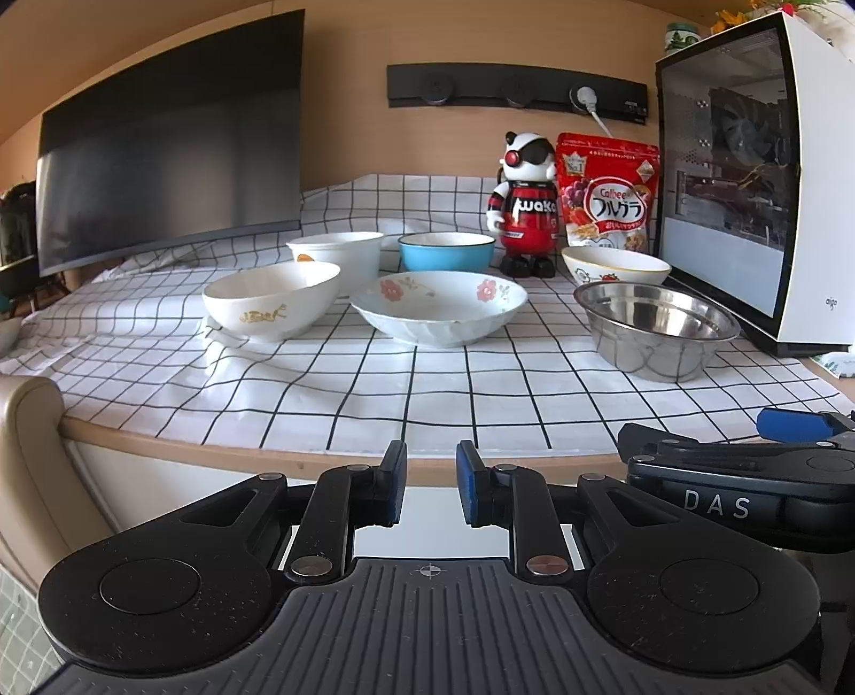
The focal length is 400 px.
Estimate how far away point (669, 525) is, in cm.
6.4
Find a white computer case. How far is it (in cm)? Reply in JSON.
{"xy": [759, 203], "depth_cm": 34.9}
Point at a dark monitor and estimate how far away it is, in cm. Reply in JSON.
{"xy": [171, 139], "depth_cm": 55.7}
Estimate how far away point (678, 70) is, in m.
0.447
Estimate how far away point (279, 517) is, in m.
0.082
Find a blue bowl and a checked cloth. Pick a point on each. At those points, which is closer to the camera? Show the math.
Blue bowl: at (447, 251), depth ≈ 50.7 cm
Checked cloth: at (300, 396), depth ≈ 29.4 cm
Comparison: 29.4 < 50.7
Closer to the camera: checked cloth
